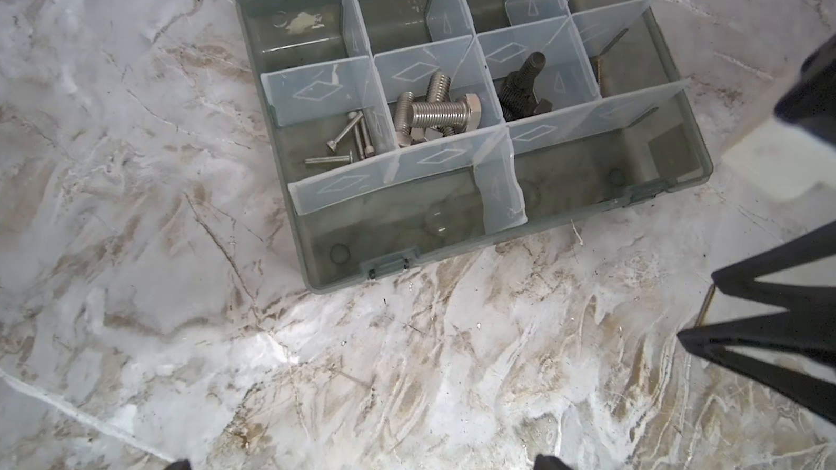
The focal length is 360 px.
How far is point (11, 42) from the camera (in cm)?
26.7
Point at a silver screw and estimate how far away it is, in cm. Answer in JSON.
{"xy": [357, 113], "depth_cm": 27.6}
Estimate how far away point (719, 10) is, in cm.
33.3
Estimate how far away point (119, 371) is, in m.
0.244
